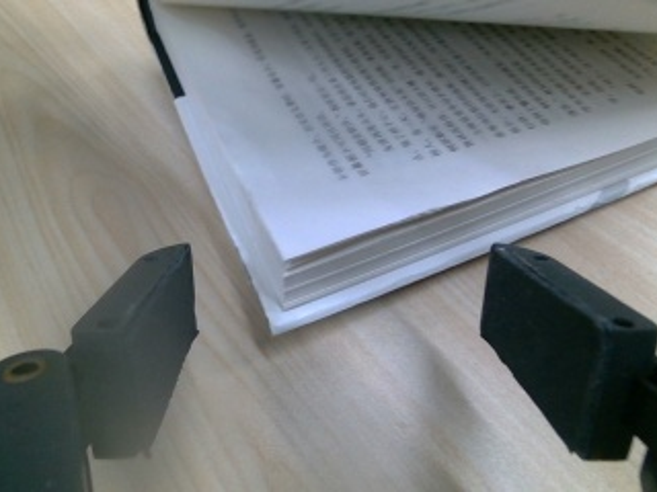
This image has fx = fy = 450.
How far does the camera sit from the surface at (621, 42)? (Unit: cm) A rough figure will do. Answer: 18cm or so.
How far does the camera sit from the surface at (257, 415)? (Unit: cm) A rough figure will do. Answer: 12cm or so.
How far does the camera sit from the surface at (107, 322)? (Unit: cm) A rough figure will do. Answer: 6cm or so.
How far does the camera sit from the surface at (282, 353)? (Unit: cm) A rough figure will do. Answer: 13cm or so.
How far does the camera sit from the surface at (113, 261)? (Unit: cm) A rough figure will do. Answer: 14cm or so.
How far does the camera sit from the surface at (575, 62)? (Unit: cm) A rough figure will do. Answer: 17cm or so.
